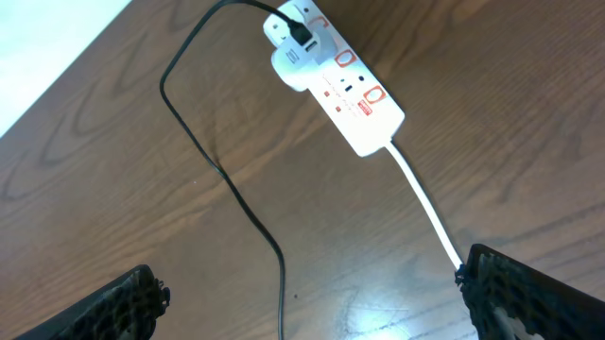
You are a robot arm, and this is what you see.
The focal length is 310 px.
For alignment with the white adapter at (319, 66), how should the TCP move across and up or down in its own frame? right: 20 millimeters; up: 35 millimeters
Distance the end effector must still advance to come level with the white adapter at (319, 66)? about 268 millimeters
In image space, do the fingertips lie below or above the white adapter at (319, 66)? below
